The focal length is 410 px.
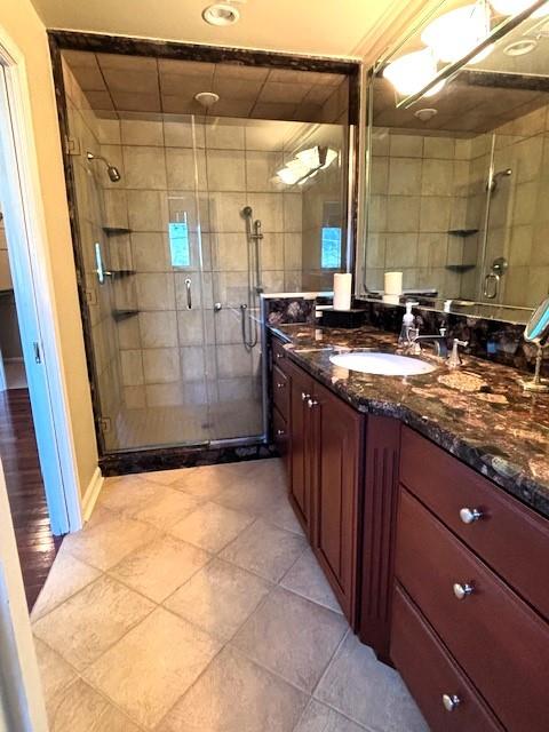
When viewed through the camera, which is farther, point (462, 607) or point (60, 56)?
point (60, 56)

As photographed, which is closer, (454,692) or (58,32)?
(454,692)

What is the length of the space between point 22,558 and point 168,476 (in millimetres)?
863

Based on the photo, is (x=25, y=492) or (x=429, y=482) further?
(x=25, y=492)

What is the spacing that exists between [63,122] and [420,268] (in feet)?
6.44

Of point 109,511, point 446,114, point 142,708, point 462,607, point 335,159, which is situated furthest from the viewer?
point 335,159

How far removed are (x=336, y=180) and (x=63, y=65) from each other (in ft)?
5.41

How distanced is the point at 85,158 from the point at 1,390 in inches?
116

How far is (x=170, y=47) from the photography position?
83.0 inches

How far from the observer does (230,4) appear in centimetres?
177

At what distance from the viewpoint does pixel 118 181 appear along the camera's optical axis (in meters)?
3.12

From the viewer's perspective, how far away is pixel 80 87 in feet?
7.91

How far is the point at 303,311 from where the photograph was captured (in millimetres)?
2586

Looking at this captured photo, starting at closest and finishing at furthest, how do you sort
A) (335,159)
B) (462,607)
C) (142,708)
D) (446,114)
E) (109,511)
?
1. (462,607)
2. (142,708)
3. (446,114)
4. (109,511)
5. (335,159)

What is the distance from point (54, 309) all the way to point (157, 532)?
1.15 metres

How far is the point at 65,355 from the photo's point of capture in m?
1.97

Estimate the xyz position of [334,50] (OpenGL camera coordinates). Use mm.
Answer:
(327, 1717, -2215)

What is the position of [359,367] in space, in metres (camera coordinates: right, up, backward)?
(0.34, -0.01, -1.63)

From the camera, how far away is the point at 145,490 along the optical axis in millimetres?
2363

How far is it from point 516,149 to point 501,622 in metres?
1.48

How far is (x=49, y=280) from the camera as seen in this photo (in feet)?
5.86

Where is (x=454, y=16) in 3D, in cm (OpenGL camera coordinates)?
(70, 136, -158)

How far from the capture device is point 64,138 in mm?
2098
